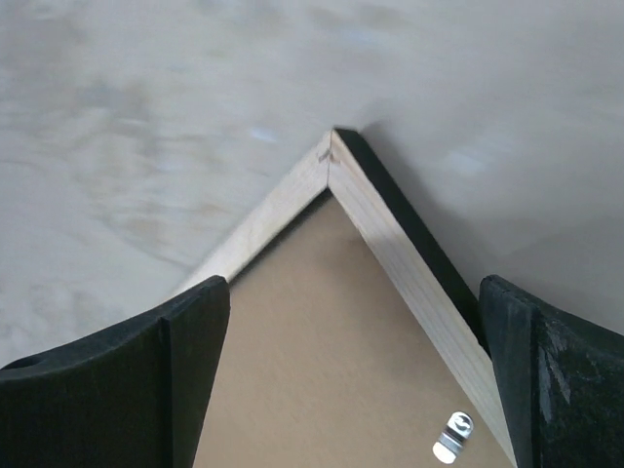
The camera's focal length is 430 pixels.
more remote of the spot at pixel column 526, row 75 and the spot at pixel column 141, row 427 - The spot at pixel column 526, row 75
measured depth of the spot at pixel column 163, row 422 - 10.2 cm
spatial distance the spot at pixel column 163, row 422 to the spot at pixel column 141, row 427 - 1.0 cm
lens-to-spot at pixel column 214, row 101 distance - 22.4 cm
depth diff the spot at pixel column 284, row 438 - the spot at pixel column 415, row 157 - 5.9 cm
